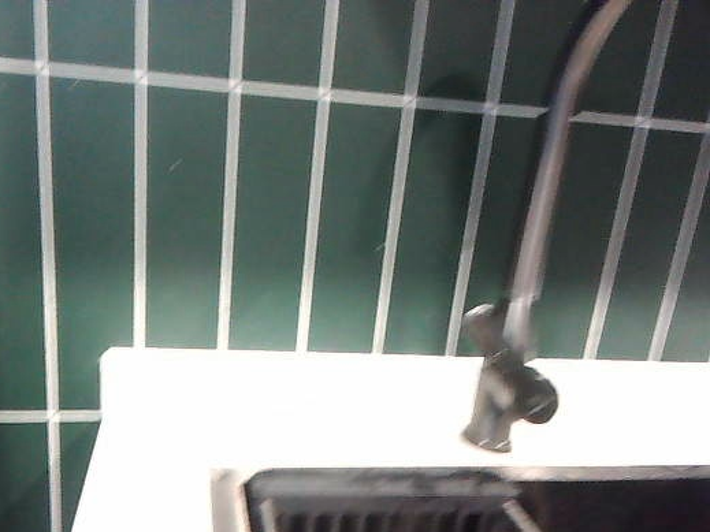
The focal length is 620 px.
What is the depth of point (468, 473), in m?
0.511
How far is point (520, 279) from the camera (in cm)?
52.9
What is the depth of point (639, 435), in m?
0.629
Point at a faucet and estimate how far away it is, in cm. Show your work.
Position in the image: (513, 393)
Edges: (494, 450), (564, 70)
Size in the image = √((564 − 494)² + (450 − 70)²) = 386 px
Actual size ≈ 32.1 cm
Depth = focal length × actual size ÷ size in the image = 620 × 32.1 ÷ 386 = 51.6 cm
